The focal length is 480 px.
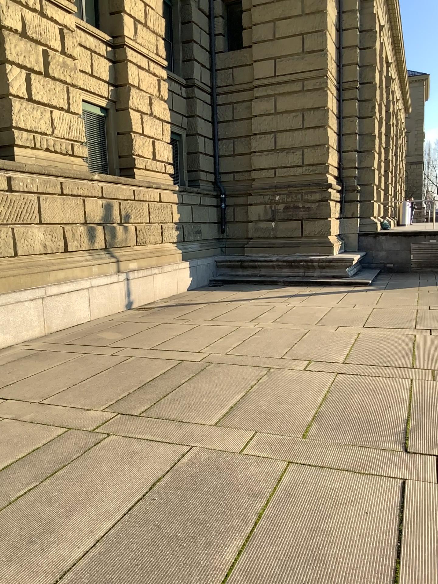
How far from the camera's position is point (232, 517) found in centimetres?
269

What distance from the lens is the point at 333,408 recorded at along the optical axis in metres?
4.19

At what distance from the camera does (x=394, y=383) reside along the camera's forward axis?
466 centimetres

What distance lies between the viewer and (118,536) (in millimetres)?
2574

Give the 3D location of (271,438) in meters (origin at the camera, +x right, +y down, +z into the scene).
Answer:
(0.41, 1.16, 3.69)

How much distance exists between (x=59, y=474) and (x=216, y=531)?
1.26 metres

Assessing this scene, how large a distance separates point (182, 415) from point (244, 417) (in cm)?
54

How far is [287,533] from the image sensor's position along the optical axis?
255cm

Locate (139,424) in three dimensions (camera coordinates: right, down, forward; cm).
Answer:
(-66, 116, 403)

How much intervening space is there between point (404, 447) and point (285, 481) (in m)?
0.97

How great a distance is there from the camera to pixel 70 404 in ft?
14.6

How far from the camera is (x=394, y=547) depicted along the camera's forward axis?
2.40 meters

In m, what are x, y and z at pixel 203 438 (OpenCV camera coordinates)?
(-0.12, 1.18, 3.75)

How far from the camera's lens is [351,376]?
4.93 metres

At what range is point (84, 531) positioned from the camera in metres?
2.63
